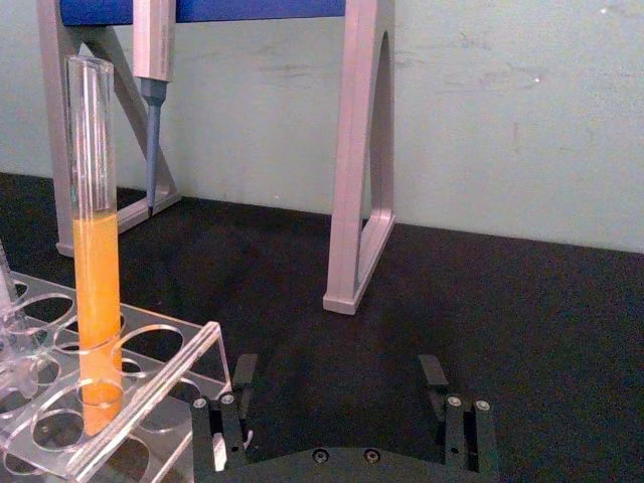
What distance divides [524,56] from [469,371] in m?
0.27

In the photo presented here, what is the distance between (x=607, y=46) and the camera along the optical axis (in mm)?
320

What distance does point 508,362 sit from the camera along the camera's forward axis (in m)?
0.26

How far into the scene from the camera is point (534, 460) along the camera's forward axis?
19.8cm

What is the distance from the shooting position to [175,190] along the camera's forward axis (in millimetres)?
504

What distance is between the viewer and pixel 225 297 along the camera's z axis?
0.32 metres

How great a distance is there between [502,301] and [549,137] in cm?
16.5

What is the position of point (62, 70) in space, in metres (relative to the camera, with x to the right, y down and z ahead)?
(-0.218, -0.145, 0.333)

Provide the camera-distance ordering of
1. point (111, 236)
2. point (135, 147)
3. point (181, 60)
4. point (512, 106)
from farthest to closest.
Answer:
point (135, 147) → point (181, 60) → point (512, 106) → point (111, 236)

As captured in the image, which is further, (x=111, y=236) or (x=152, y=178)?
(x=152, y=178)

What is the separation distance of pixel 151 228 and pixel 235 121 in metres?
0.16

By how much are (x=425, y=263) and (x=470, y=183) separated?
0.10 m

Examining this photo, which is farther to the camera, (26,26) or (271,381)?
(26,26)

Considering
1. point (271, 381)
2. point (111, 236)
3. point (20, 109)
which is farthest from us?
point (20, 109)

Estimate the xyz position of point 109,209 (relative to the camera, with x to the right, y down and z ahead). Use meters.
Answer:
(-0.095, -0.014, 0.178)

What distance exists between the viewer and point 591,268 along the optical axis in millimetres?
353

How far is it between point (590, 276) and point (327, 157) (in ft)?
0.91

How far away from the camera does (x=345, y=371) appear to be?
0.830 ft

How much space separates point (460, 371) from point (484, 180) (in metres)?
0.22

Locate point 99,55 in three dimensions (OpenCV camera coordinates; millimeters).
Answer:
(-215, -181, 383)

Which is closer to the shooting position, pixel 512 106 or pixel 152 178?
pixel 152 178

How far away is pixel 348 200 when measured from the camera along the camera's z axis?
0.28 meters

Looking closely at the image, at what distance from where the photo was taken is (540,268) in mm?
354
